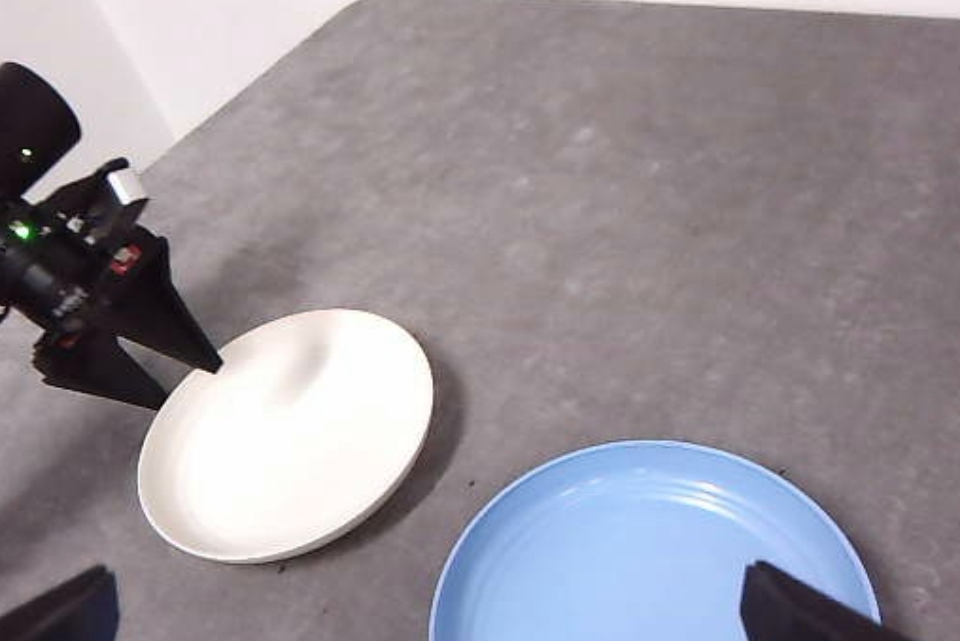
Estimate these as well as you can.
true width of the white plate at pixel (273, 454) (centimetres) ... 19.7
